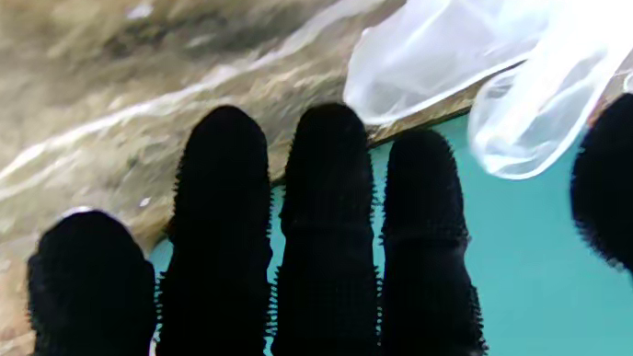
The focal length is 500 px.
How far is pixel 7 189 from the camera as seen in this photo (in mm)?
134

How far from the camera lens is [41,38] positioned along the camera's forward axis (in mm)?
94

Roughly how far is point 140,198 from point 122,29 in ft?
0.282

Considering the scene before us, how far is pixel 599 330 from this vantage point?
0.641ft

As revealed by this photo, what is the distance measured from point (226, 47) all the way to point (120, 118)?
0.033 meters

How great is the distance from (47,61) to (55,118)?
0.019 meters

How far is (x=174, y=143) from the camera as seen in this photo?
0.493 ft

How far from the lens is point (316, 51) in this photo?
0.140m

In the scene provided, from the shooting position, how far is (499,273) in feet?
0.665

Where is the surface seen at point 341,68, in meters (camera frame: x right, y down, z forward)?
(0.008, -0.032, 0.153)

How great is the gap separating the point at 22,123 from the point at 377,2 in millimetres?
88

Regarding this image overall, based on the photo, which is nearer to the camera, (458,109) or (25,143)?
(25,143)

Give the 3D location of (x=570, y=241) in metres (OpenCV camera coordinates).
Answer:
(0.109, 0.027, 0.212)

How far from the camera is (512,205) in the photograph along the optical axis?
0.216 metres

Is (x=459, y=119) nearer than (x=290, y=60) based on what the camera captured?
No

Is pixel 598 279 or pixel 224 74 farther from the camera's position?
pixel 598 279

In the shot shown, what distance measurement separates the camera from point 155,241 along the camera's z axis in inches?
8.74

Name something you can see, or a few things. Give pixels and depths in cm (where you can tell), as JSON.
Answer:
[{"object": "container", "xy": [557, 310], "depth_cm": 19.8}, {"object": "glove cuff", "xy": [529, 15]}]
